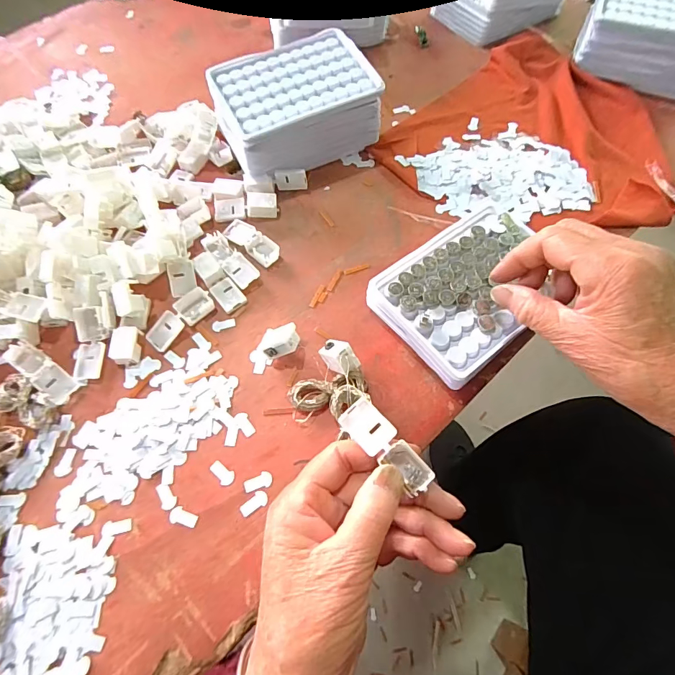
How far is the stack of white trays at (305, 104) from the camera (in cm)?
37.4
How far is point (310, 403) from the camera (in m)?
0.273
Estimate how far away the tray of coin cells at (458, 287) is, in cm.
30.3
